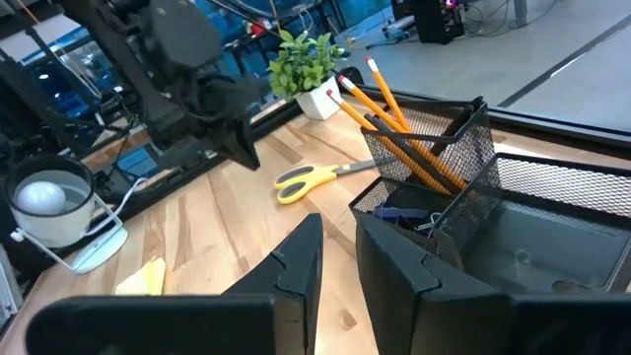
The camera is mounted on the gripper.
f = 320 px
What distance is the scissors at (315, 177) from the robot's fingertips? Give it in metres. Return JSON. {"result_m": 0.359}
